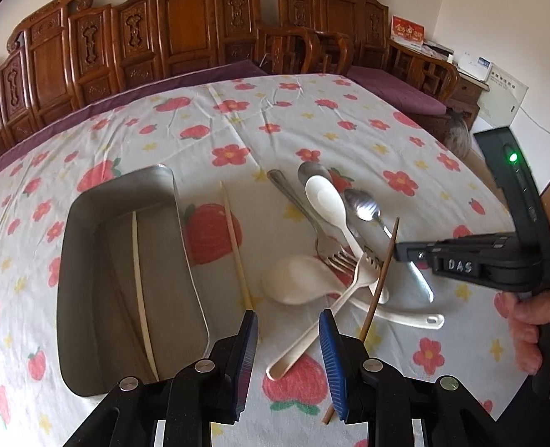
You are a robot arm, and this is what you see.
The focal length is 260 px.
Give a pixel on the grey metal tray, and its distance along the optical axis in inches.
(81, 237), 8 in

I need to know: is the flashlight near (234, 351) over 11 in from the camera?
I don't see any flashlight in this image.

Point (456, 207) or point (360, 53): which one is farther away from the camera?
Point (360, 53), it's more distant.

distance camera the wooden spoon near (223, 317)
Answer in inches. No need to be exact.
I don't see a wooden spoon.

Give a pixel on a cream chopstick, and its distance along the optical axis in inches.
(139, 287), 8 in

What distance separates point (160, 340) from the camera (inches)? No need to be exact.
The camera is 7 in from point (160, 340).

